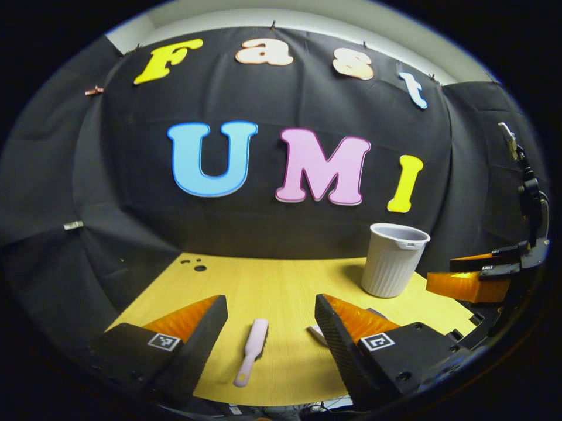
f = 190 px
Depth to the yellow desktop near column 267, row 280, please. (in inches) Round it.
27in

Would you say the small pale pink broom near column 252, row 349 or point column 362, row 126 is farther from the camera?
point column 362, row 126

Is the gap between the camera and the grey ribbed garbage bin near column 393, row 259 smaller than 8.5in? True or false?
false

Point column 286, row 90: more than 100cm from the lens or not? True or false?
false

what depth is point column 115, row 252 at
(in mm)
610mm

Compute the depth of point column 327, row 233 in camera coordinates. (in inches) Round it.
31in

